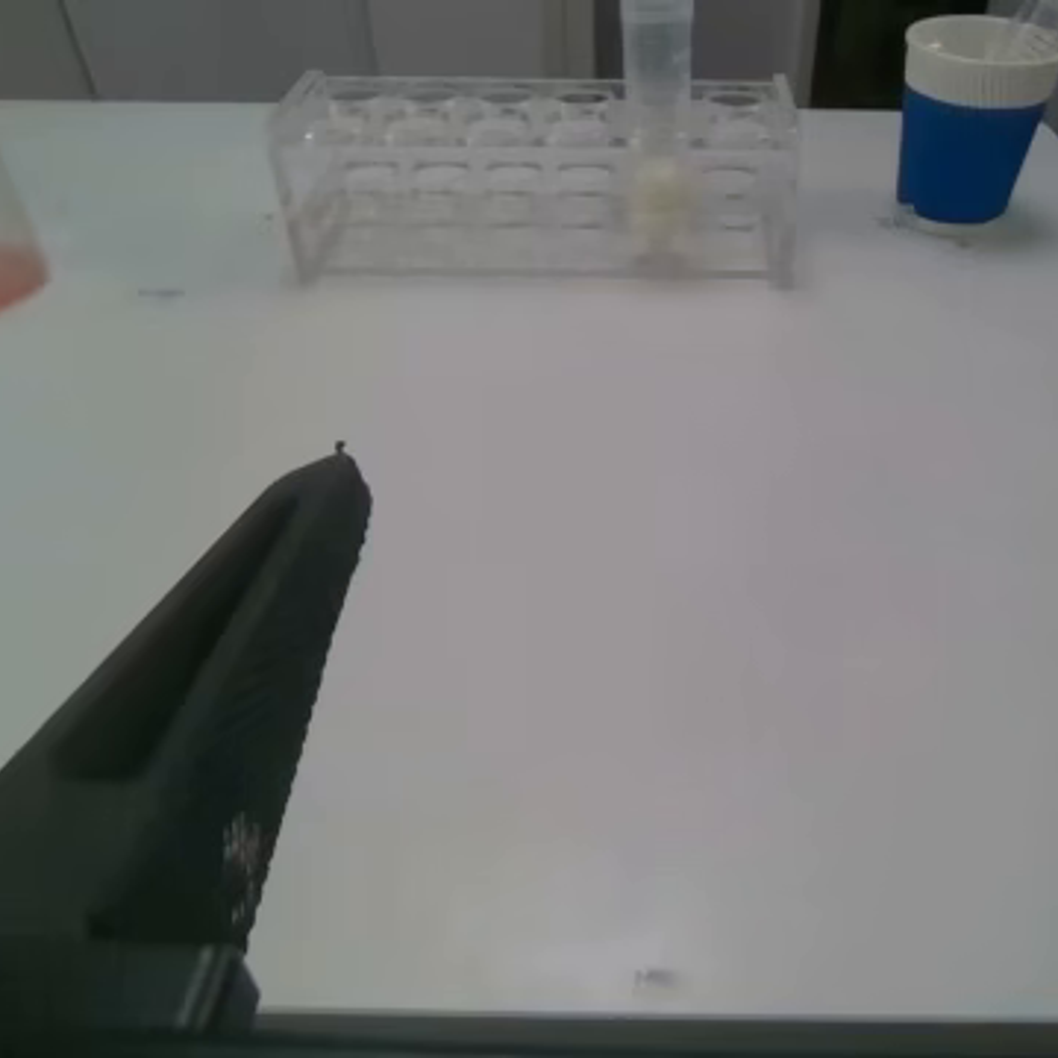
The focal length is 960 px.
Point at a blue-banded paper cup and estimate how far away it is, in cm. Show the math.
Position in the image: (985, 63)
Edge pixels: (904, 121), (1036, 129)
Size in the image = √((1036 − 904)² + (129 − 121)²) = 132 px
True size ≈ 6.3 cm
Depth = focal length × true size ÷ size in the image = 960 × 6.3 ÷ 132 = 45.8 cm
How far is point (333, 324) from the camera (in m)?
0.428
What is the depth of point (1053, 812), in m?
0.250
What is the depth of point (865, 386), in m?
0.396
